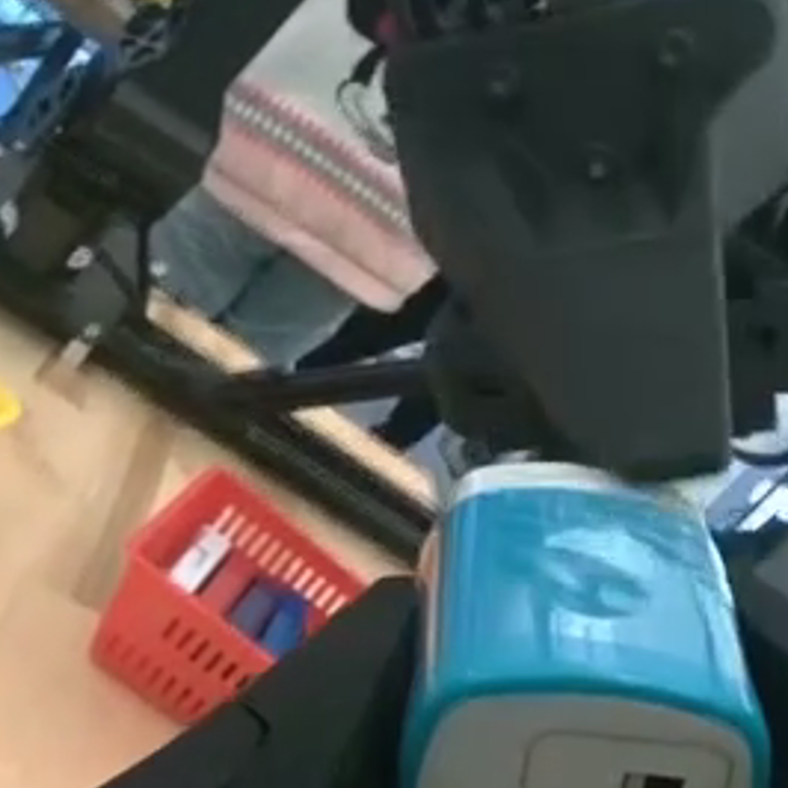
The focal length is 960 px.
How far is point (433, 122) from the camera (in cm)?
13.9
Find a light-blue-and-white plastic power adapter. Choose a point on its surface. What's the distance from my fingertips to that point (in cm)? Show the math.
Where the fingertips would meet: at (563, 607), depth ≈ 11.0 cm
Light-blue-and-white plastic power adapter: at (582, 786), depth ≈ 7.8 cm
Forward = object depth - fingertip depth = 7.8 - 11.0 = -3.2 cm
Right of the fingertips ≈ -0.1 cm
Down from the fingertips ≈ 0.9 cm
Straight-line distance = √(forward² + right² + down²) = √((-3.2)² + (-0.1)² + 0.9²) = 3.3 cm
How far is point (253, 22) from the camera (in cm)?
50.4
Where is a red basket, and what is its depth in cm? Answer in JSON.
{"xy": [182, 656], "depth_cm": 37.9}
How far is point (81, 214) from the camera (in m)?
0.559
